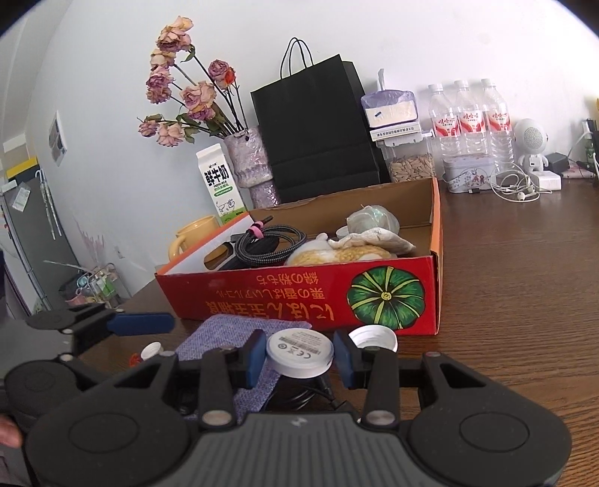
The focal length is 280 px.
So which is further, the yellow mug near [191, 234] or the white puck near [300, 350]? I'd go with the yellow mug.
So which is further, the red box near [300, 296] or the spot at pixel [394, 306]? I'd go with the red box near [300, 296].
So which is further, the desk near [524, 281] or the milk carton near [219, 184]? I'd go with the milk carton.
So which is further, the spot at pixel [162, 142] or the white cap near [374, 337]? I'd go with the spot at pixel [162, 142].
